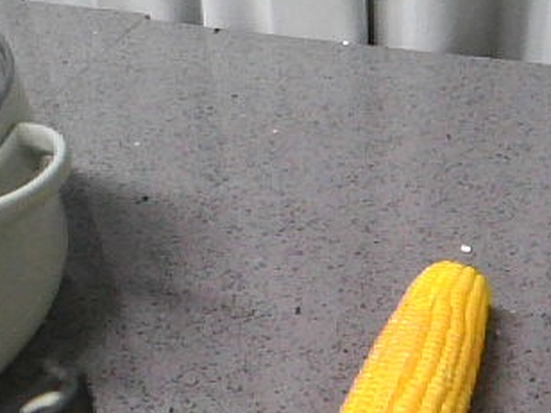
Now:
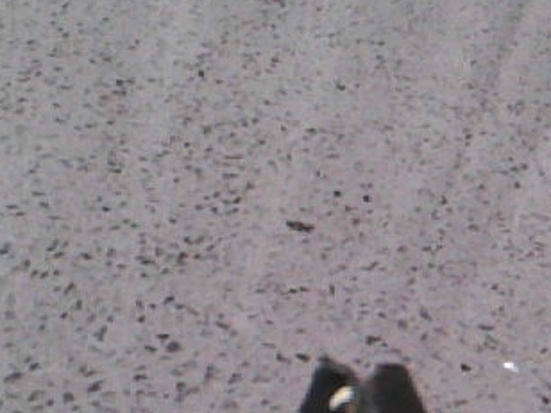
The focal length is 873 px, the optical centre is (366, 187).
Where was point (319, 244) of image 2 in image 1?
out of view
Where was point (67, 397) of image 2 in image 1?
out of view
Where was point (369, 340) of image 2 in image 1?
out of view
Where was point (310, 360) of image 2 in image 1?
out of view
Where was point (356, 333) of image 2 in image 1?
out of view
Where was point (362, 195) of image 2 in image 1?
out of view
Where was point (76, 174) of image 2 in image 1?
out of view
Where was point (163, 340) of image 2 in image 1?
out of view
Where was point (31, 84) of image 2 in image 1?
out of view
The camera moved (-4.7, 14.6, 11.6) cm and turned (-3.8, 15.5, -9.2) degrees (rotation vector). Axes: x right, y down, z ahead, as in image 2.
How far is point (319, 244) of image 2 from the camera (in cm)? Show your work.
Same point in image 1: out of view, so can't triangulate
Estimated depth ≈ 20.0 cm
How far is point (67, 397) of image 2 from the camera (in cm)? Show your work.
Same point in image 1: out of view, so can't triangulate
Estimated depth ≈ 15.1 cm
